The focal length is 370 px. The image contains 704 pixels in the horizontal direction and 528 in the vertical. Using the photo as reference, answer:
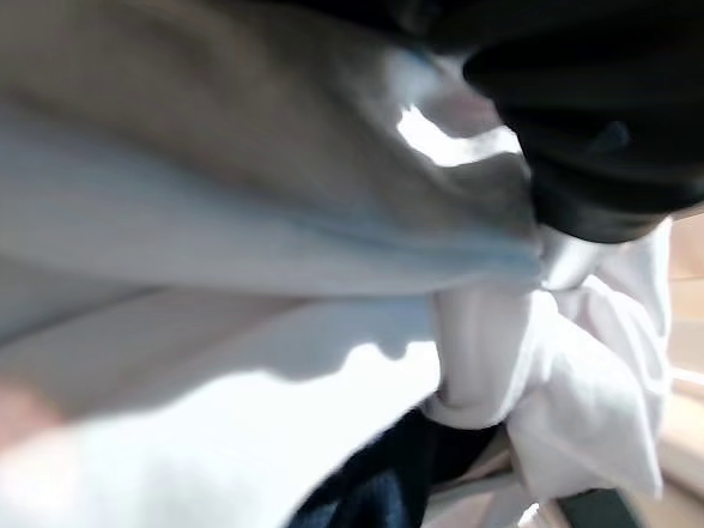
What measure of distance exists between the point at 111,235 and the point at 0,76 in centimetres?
3.1

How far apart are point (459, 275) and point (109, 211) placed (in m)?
0.073

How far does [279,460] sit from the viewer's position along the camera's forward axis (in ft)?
0.238

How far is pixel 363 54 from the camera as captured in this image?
0.292 feet

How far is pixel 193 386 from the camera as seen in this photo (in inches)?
2.79

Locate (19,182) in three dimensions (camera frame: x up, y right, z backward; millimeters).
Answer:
(14, -55, -63)

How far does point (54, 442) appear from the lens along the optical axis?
0.062m

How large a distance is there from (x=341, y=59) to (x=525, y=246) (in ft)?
0.202

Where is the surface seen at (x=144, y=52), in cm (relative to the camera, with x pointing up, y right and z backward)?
(4.0, -3.9, -7.3)

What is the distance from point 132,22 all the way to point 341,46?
4.2 cm

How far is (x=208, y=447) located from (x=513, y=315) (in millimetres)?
74

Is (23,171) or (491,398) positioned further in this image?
(491,398)

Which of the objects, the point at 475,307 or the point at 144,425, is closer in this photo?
the point at 144,425

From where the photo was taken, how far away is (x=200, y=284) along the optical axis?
0.252 ft

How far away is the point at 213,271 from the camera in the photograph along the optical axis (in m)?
0.075

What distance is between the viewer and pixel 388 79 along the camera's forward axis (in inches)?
3.62

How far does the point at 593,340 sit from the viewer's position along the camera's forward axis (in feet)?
0.396

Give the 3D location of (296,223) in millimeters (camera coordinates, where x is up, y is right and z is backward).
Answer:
(8, -11, -77)

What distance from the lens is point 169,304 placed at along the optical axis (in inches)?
3.04

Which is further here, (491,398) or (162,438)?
(491,398)

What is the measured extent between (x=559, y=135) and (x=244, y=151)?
2.31 inches
